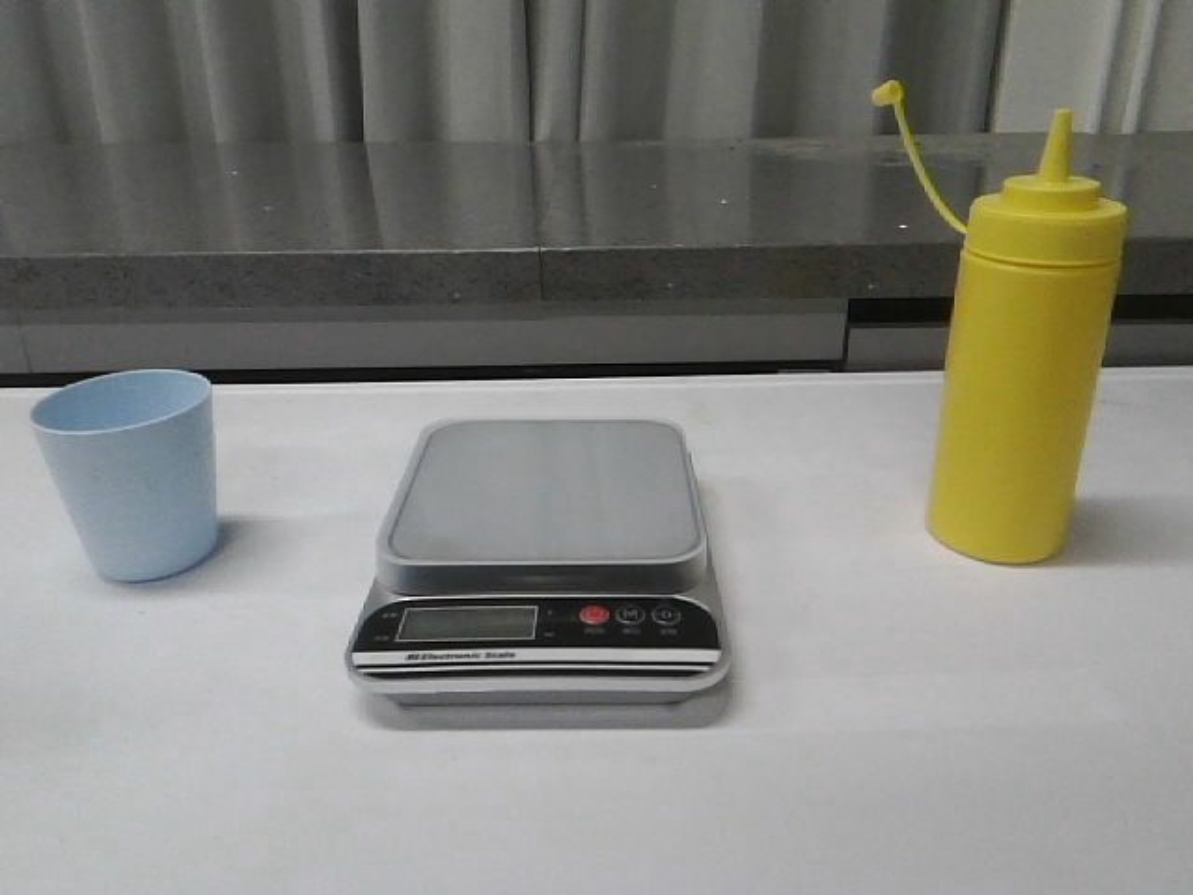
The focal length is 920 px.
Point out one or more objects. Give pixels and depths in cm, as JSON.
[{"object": "yellow squeeze bottle", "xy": [1029, 317], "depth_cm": 38.9}, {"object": "grey stone counter ledge", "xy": [696, 219], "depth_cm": 129.1}, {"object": "silver digital kitchen scale", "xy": [545, 575], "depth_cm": 38.9}, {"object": "grey curtain", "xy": [75, 73], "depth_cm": 125.7}]
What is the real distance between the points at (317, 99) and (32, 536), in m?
0.940
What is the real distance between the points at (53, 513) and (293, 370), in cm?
21.5
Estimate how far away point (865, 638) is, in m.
0.384
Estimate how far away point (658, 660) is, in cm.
34.2
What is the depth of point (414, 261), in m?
0.624
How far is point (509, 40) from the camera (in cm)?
114.8
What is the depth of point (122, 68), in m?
1.179
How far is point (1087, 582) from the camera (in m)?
0.417
